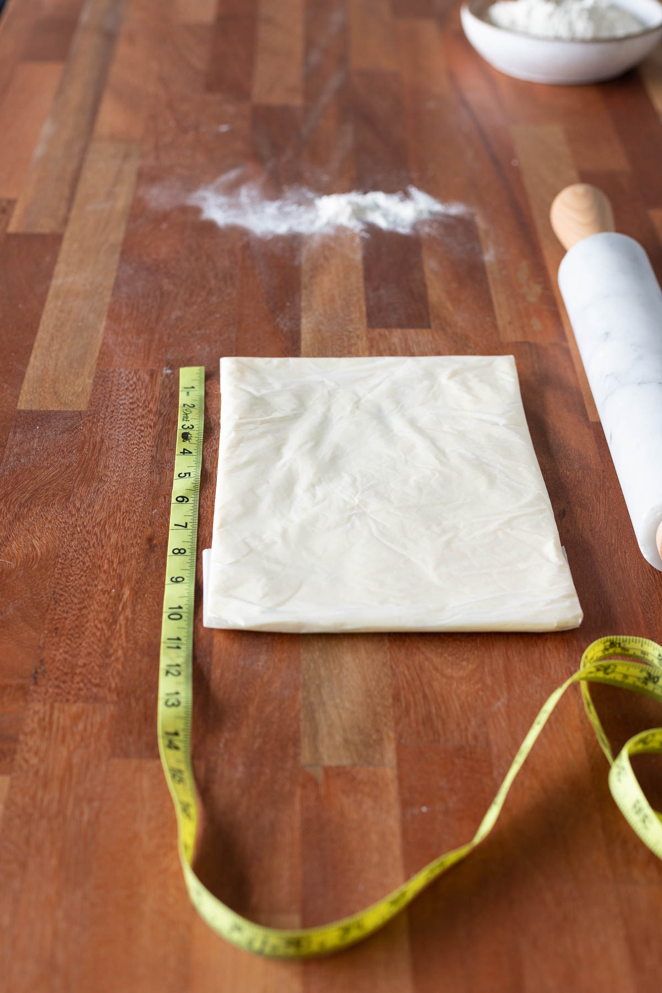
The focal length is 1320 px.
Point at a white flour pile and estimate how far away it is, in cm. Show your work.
Position in the image: (316, 208)
Endpoints: (187, 201), (465, 213)
Size in the image = sqrt((465 - 187)^2 + (213 - 201)^2) = 278 px
Actual size: about 28.0 cm
Distance = focal length * actual size / size in the image = 1320 * 28.0 / 278 = 132.9 cm
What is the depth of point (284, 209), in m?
1.33
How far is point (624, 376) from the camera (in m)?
1.07
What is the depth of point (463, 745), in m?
0.92
